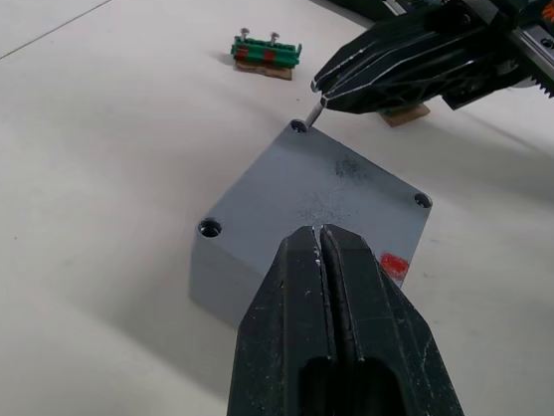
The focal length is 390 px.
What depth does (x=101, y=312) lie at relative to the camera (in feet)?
0.520

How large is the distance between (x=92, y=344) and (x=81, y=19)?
0.224m

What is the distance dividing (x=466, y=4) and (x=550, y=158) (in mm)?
214

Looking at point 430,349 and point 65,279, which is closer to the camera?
point 430,349

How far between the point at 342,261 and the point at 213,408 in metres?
0.107

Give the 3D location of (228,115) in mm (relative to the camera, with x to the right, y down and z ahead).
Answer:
(-30, -58, 245)

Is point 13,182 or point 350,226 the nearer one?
point 350,226

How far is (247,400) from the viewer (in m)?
0.054

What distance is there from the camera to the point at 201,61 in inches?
10.60

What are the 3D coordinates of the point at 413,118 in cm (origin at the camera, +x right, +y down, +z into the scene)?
(10.2, -6.6, 29.0)

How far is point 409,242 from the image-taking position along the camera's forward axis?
15.2 cm

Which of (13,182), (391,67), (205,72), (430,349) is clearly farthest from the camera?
(205,72)

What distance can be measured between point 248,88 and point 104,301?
166 millimetres

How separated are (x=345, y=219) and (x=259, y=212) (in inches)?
1.33

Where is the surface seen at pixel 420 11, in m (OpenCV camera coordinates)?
(0.059, -0.081, 0.159)

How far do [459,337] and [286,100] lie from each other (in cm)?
17.9

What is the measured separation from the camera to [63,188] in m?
0.188

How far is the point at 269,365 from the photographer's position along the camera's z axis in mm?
57

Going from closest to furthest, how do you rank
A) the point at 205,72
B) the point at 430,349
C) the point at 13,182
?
1. the point at 430,349
2. the point at 13,182
3. the point at 205,72

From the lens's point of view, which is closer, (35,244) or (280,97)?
(35,244)

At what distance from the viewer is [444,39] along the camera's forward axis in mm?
151

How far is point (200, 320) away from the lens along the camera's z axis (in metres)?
0.167

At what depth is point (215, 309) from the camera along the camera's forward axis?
0.164 meters
